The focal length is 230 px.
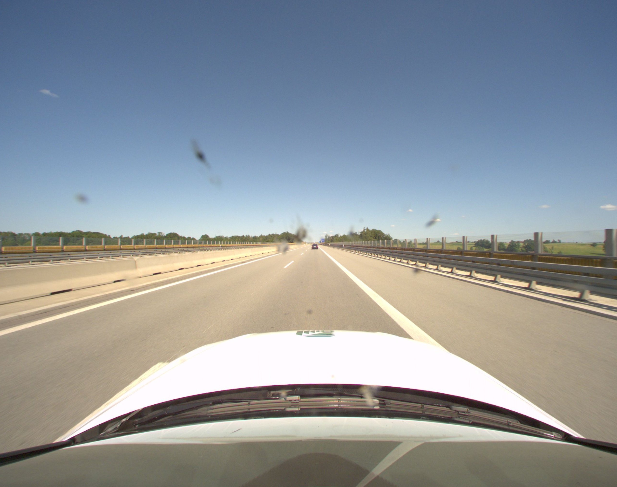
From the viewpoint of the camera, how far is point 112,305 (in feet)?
20.8

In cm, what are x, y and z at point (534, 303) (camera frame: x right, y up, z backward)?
(540, -141, -551)

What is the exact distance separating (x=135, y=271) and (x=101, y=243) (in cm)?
2084

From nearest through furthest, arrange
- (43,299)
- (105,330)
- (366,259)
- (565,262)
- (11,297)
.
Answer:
(105,330) → (11,297) → (43,299) → (565,262) → (366,259)

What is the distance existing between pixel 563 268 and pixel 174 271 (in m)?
15.1

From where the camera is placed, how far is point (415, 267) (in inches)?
528

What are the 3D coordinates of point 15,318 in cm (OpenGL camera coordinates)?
(-622, -157, -509)

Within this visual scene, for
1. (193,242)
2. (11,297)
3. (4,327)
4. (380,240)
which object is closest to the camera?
(4,327)

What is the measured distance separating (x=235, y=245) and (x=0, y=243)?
48.6 m

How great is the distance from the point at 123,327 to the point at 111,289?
14.6 ft

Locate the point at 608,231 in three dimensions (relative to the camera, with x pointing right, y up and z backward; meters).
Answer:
(7.97, 0.30, -6.08)

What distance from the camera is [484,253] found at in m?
10.6

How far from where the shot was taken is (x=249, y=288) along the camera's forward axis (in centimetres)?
830

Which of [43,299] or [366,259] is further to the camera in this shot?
[366,259]

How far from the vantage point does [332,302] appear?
610cm

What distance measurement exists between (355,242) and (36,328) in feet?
144

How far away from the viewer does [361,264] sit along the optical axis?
16547 millimetres

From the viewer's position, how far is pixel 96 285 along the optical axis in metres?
8.04

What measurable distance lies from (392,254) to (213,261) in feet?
45.9

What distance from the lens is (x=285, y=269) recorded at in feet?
47.0

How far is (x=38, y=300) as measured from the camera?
20.8 feet

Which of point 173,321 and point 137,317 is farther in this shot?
point 137,317

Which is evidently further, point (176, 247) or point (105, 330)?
point (176, 247)
